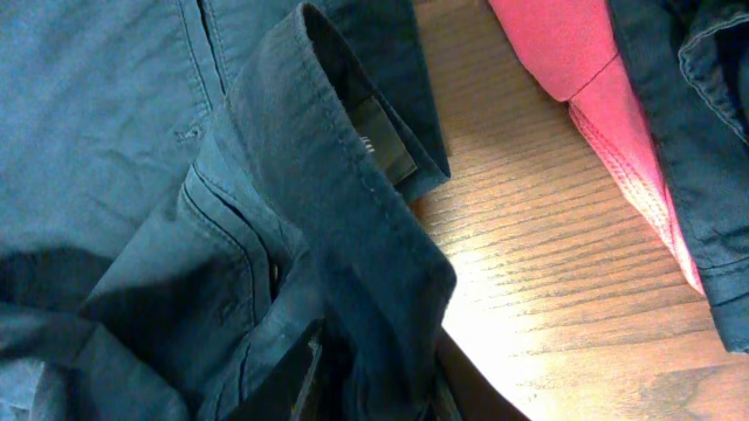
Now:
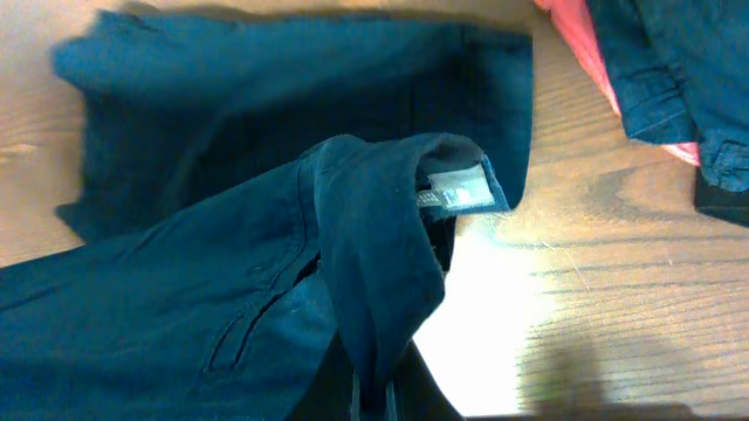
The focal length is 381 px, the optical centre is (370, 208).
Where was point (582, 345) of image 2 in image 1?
out of view
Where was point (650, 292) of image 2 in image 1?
out of view
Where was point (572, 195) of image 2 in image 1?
[612, 404]
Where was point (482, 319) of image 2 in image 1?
out of view
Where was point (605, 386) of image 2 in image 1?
out of view
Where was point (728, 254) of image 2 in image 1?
out of view
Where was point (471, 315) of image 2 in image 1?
out of view
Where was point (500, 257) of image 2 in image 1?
out of view
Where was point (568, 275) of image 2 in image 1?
out of view
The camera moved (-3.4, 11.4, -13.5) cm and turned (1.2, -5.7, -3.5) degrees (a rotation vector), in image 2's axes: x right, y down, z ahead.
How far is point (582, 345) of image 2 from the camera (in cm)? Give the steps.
In image 1: out of view, so can't triangulate
Depth ≈ 30.8 cm
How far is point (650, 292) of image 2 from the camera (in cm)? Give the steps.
In image 1: out of view, so can't triangulate
Depth ≈ 28.9 cm
